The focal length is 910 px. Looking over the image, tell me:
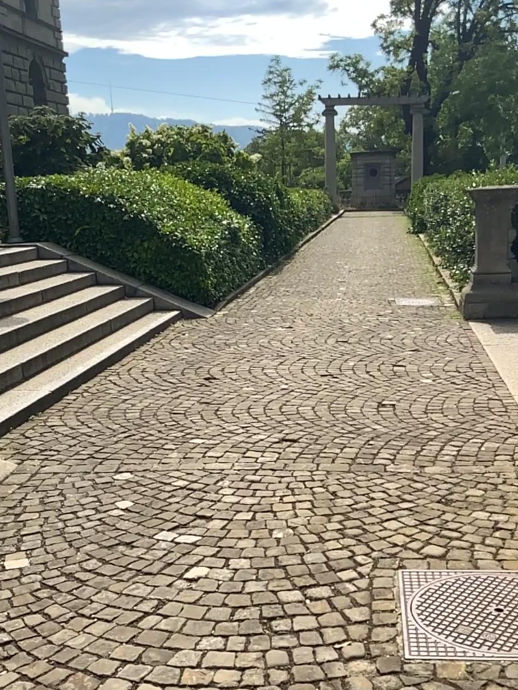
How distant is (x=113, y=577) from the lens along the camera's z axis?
11.5 feet

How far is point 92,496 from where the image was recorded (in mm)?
4564

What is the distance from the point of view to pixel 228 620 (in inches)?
123

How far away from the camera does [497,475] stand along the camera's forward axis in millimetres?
4442

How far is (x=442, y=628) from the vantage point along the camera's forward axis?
118 inches

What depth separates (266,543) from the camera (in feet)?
12.3

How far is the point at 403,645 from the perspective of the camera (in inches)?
114

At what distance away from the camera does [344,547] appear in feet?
12.0
